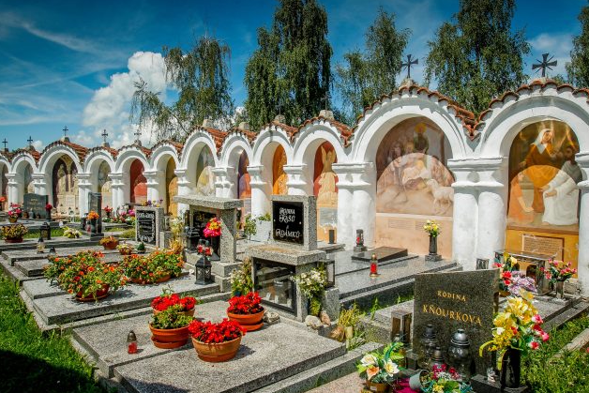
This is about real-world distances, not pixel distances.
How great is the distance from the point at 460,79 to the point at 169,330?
23.1m

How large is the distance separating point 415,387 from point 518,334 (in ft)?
4.75

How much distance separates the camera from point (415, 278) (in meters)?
6.44

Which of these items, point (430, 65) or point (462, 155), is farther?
point (430, 65)

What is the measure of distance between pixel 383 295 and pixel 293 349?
148 inches

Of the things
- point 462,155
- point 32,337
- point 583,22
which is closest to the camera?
point 32,337

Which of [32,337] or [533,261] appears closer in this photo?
[32,337]

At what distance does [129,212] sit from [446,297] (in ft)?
58.8

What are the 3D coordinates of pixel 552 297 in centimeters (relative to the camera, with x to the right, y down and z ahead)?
(589, 231, 973)

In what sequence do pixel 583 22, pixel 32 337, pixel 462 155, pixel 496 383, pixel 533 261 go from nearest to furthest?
pixel 496 383, pixel 32 337, pixel 533 261, pixel 462 155, pixel 583 22

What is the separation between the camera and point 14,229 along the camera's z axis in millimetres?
15764

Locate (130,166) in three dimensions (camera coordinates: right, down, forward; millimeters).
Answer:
(-9618, -1764, 25061)

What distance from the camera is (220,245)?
35.9ft

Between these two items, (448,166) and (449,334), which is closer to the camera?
(449,334)

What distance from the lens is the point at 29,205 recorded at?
24279mm

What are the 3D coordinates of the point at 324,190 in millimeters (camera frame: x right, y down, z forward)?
(1172, -223, 16925)

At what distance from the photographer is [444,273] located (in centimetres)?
618

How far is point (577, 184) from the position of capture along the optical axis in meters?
10.4

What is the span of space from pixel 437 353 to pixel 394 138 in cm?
989

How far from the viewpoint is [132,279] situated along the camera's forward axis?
10.4m

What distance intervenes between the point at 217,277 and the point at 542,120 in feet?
30.2

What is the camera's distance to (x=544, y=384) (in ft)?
19.3

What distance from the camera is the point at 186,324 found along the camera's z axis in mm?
6843
